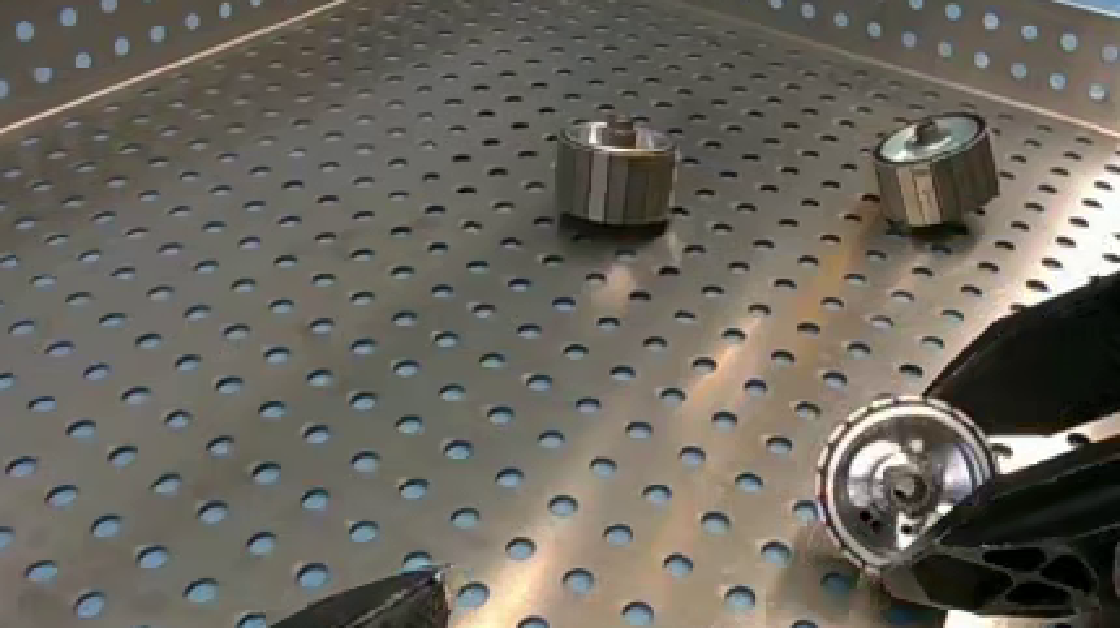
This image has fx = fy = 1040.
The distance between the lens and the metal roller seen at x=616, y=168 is 29.5 cm.
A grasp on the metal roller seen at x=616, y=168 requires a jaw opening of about 3.3 cm.
